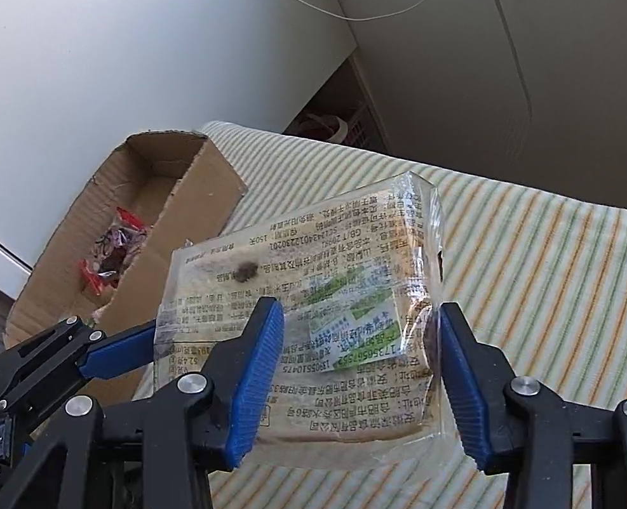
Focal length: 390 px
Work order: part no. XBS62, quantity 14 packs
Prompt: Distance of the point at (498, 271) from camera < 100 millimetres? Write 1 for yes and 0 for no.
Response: 0

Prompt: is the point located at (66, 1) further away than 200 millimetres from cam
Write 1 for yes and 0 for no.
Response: 1

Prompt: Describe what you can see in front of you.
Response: A clear plastic package covered in rows of printed text, with a green and white label showing, is between black and blue gripper fingers. It is above a surface covered with striped cloth, and an open cardboard box with a red and clear wrapped item inside is to the left. Plain pale and grey surfaces are in the background.

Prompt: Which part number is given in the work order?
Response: XBS62

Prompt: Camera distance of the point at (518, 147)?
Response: 594 millimetres

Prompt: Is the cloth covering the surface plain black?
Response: No, the cloth is pale with coloured stripes.

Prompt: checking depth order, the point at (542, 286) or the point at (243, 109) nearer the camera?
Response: the point at (542, 286)

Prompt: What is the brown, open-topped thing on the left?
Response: A cardboard box

